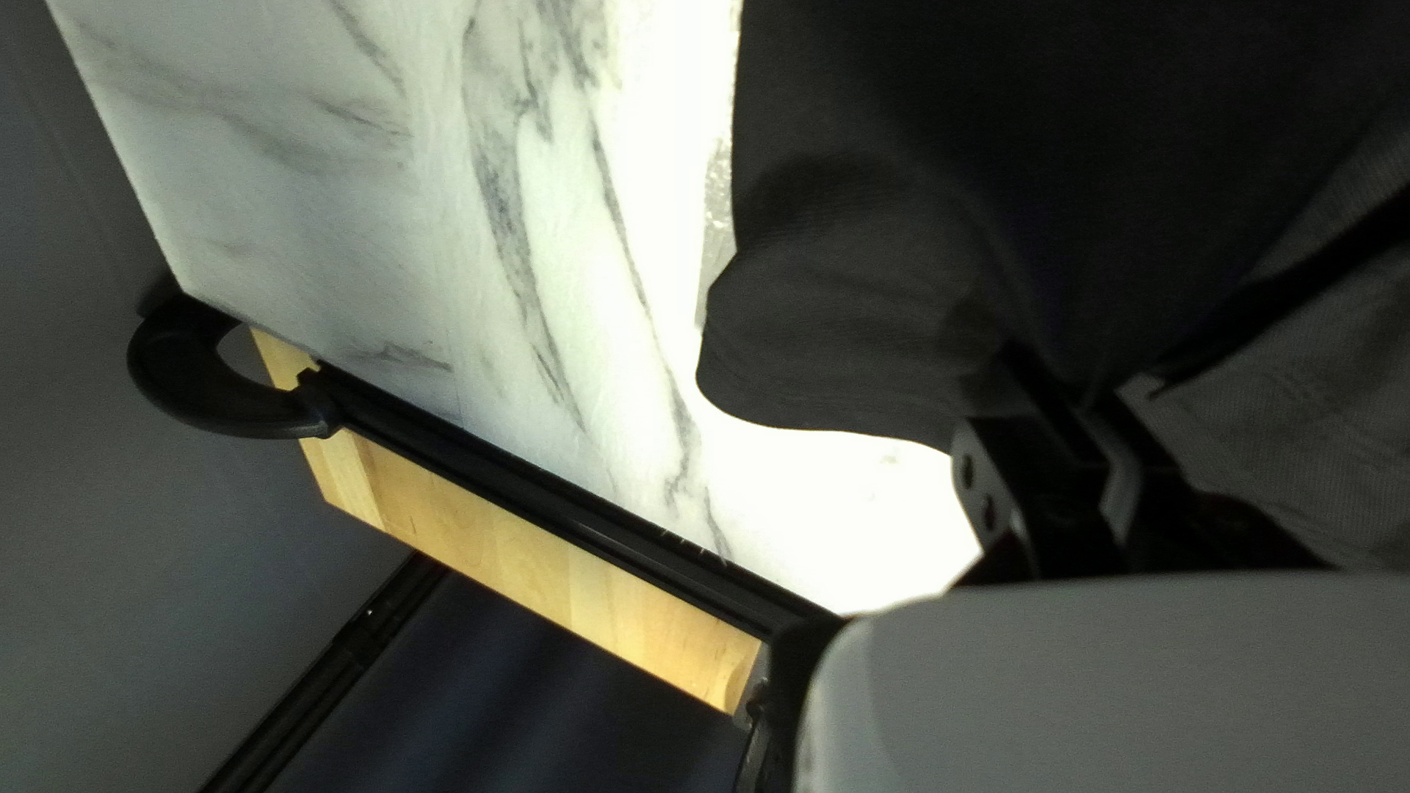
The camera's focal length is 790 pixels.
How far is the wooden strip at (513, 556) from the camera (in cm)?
45.2
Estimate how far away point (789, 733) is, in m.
0.085
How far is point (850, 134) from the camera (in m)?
0.156
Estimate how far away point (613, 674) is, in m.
0.677
